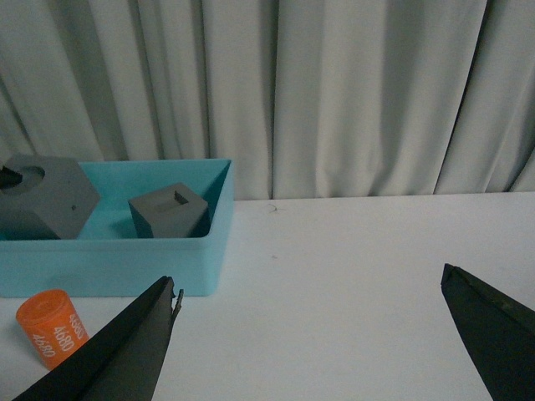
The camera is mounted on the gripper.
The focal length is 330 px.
Before approaching the orange cylinder @ column 48, row 319, how far must I move horizontally and vertically to be lined up in centimetres? 22 cm to the left, then 19 cm down
I'd like the distance from the camera to the orange cylinder @ column 48, row 319. (in centimetres) 32 cm
